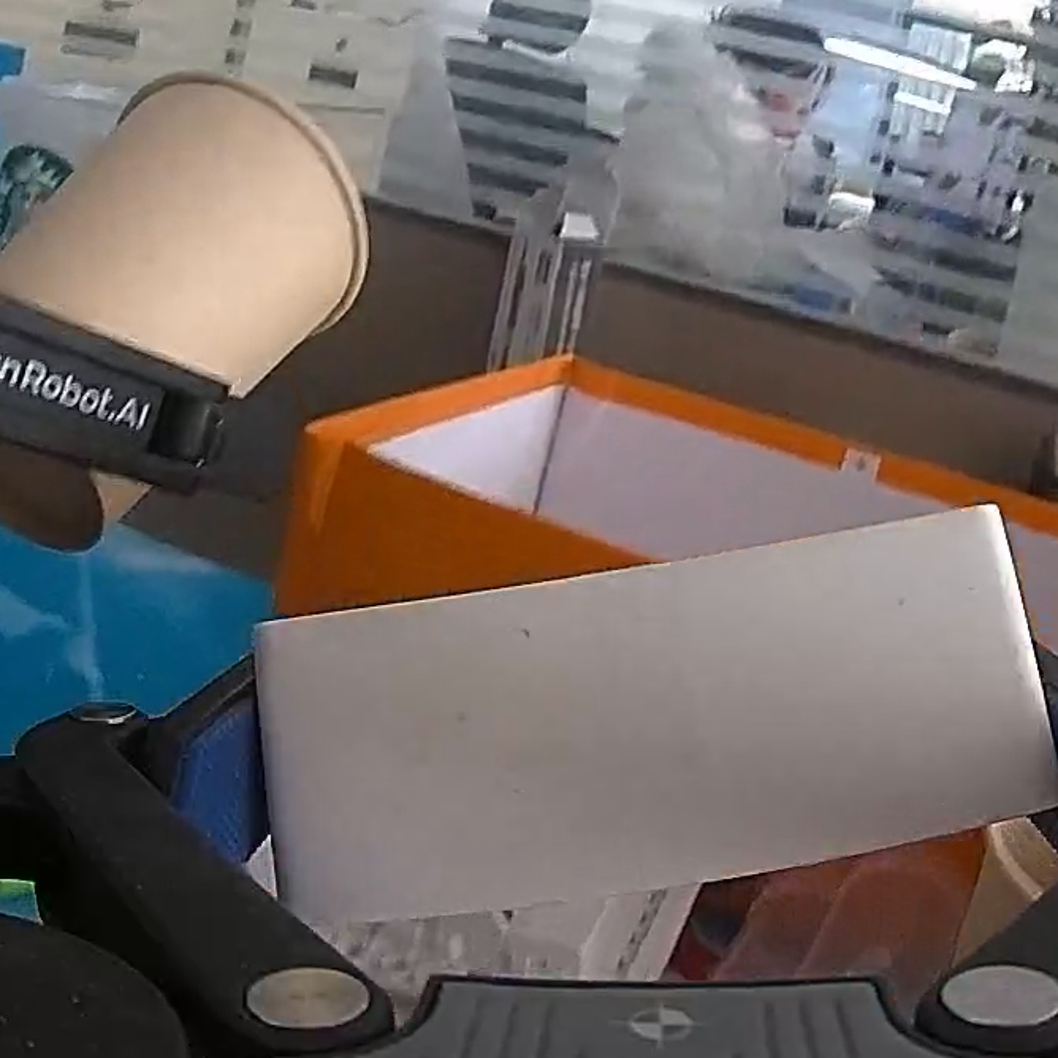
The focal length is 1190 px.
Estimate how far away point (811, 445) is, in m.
0.49
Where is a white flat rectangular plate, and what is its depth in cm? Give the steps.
Position in the image: (650, 716)
Endpoints: (626, 569), (679, 888)
Span in pixels = √((679 − 626)² + (888 − 569)²) = 323 px
Real span ≈ 3.0 cm
Depth = focal length × real span / span in pixels = 1190 × 3.0 / 323 = 11.1 cm
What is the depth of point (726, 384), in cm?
65.0
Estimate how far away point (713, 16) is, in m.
0.63
